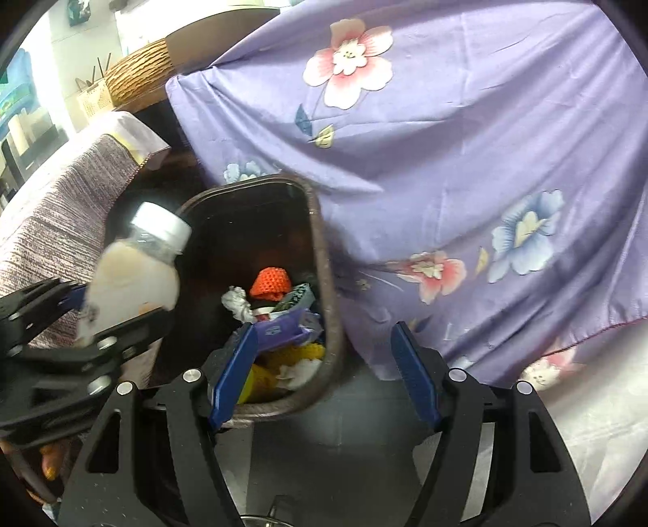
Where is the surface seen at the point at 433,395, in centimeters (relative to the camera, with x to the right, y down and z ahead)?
(3.4, 4.2, 6.5)

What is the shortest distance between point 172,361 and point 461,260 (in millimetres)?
430

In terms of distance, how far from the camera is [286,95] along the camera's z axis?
0.350 metres

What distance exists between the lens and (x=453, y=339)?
328 millimetres

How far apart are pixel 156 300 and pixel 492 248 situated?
1.237ft

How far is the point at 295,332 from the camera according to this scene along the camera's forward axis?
37.2 cm

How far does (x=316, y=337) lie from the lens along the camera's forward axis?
37.9cm

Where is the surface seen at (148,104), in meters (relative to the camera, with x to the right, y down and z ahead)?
(-0.447, -0.399, 0.414)

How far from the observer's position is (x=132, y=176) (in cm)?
23.6

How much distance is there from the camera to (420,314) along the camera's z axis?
0.448 meters

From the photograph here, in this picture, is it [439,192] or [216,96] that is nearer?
[439,192]

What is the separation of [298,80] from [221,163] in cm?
28.3

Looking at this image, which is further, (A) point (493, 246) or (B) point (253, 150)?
(B) point (253, 150)

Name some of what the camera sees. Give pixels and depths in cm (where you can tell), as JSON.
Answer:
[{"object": "bin", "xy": [324, 259], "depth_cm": 23.9}, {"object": "lilac ribbed textile", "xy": [60, 227]}, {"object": "woven wicker basket", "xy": [137, 76]}, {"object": "purple cloth", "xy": [466, 162], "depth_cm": 25.5}]

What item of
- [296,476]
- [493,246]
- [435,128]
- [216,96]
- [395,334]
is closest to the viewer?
[395,334]

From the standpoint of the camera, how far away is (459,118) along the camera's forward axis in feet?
0.716

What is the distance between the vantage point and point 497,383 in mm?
271

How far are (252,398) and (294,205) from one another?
0.272 meters
